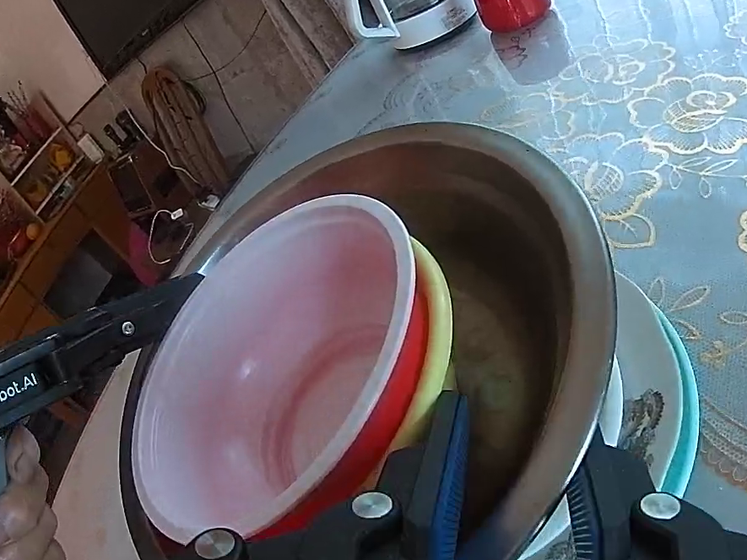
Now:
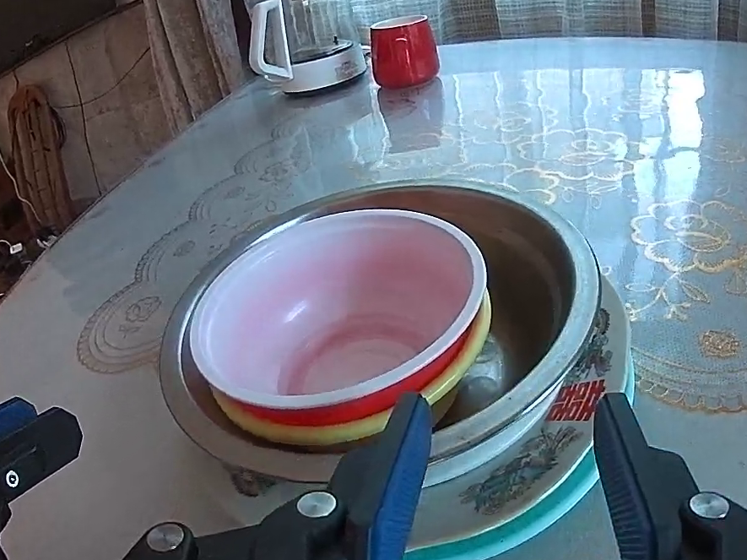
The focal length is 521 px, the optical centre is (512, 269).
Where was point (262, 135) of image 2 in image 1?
[380, 101]
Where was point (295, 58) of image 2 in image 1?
[398, 14]
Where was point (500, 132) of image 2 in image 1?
[611, 85]
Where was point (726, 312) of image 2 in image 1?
out of view
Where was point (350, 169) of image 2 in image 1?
hidden
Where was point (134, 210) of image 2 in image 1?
hidden
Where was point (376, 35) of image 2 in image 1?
out of view
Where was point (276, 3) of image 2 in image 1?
out of view
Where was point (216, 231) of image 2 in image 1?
hidden
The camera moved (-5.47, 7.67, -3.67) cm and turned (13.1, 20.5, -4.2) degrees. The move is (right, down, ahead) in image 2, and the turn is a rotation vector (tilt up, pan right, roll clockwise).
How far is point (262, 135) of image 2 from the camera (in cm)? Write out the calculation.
Match in image 1: (380, 101)
Lens distortion: too large to triangulate
Depth by eye ≈ 56.4 cm
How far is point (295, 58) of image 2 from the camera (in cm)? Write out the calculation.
Match in image 1: (398, 14)
Lens distortion: too large to triangulate
Depth by eye ≈ 64.1 cm
